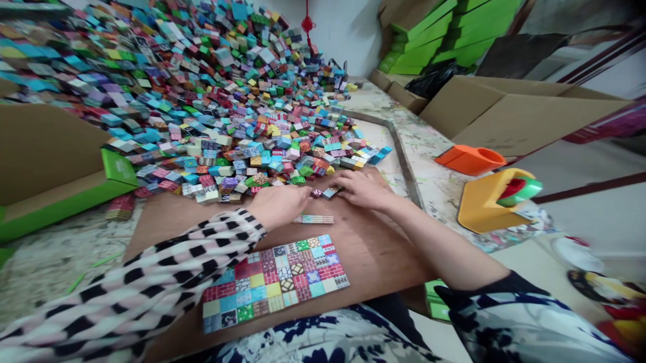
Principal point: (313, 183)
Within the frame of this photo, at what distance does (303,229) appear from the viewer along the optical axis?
0.316 m

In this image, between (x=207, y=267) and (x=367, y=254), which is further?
(x=367, y=254)

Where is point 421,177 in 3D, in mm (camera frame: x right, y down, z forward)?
(306, -24, 457)

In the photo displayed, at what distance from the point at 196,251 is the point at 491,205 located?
527 mm

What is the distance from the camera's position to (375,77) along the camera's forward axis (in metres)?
0.929

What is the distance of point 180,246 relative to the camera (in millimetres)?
170

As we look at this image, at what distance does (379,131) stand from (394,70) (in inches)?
26.47

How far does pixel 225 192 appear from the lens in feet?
1.039

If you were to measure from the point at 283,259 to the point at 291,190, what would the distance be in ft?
0.494

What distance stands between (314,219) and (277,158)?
178mm

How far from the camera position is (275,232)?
309 mm

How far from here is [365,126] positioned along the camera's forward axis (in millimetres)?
598

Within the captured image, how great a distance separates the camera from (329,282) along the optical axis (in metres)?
0.247

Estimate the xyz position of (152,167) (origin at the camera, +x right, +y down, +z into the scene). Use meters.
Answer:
(-0.309, -0.040, 0.307)

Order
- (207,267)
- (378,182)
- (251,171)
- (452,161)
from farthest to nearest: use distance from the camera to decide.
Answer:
(452,161) → (378,182) → (251,171) → (207,267)

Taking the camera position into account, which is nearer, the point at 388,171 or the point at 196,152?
the point at 196,152

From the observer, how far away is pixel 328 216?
31.7 cm

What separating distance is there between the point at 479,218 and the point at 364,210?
23.8cm

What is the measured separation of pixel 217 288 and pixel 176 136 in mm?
435

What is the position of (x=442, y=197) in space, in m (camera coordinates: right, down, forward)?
(0.331, 0.047, 0.412)

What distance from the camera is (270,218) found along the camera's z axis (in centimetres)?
22.4

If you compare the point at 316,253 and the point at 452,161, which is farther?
the point at 452,161

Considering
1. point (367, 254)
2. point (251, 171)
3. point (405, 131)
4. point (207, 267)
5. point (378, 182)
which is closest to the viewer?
point (207, 267)
